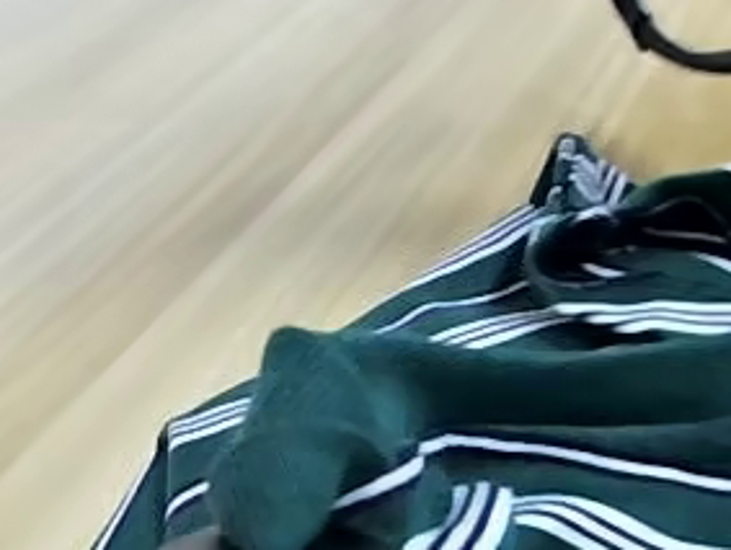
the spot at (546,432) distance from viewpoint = 176mm
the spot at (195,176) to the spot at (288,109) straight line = 63mm
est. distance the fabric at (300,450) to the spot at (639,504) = 83mm
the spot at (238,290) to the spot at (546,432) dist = 118mm
